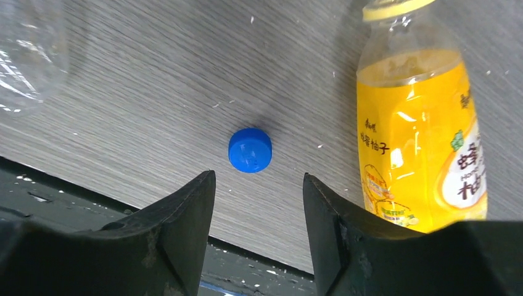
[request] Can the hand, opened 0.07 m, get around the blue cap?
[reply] Yes.
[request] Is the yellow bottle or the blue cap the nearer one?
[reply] The yellow bottle.
